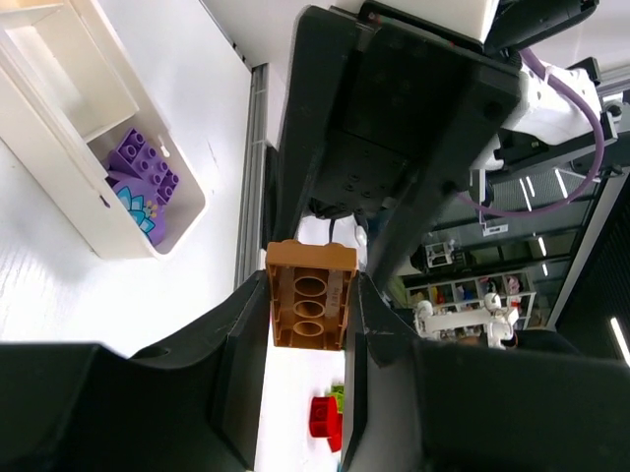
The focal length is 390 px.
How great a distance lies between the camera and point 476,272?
4.974 meters

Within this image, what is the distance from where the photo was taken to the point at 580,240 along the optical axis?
4553 mm

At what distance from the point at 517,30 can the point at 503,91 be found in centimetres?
9.3

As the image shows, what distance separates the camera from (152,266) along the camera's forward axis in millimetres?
365

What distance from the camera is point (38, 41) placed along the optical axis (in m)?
0.298

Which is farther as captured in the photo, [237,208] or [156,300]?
[237,208]

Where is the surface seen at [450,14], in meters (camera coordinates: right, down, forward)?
(0.052, -0.086, 0.146)

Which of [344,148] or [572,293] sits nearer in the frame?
[344,148]

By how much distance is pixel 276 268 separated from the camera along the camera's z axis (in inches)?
5.39

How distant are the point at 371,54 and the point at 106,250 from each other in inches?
10.07

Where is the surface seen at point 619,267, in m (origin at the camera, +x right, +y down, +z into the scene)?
(3.268, 0.304, 4.102)

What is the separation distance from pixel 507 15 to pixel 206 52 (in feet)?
1.480

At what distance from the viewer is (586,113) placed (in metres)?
0.368

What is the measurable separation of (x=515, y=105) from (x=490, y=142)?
0.59 inches

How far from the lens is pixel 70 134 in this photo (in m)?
0.242

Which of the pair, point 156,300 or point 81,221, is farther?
point 156,300

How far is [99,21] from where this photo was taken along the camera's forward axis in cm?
28.8

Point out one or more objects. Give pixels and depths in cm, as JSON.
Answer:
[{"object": "white container", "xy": [58, 193], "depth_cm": 27.7}, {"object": "orange brick", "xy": [310, 296], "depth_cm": 11.5}]
